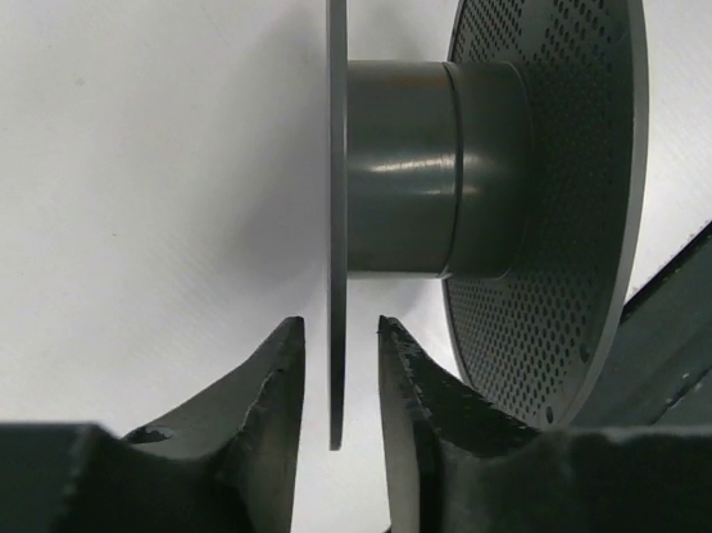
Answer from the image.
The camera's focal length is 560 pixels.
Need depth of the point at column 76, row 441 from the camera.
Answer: I'd estimate 3.3 cm.
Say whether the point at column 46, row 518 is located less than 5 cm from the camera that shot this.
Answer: Yes.
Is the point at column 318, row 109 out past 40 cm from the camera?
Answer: No.
